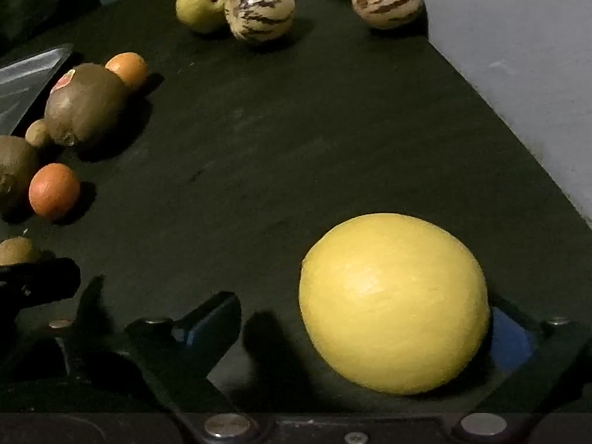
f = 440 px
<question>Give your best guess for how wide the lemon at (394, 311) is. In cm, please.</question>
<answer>The width of the lemon at (394, 311) is 5.5 centimeters.</answer>
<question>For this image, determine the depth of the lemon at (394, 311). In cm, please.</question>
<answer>Seen from the camera, the lemon at (394, 311) lies at a depth of 11.2 centimeters.</answer>
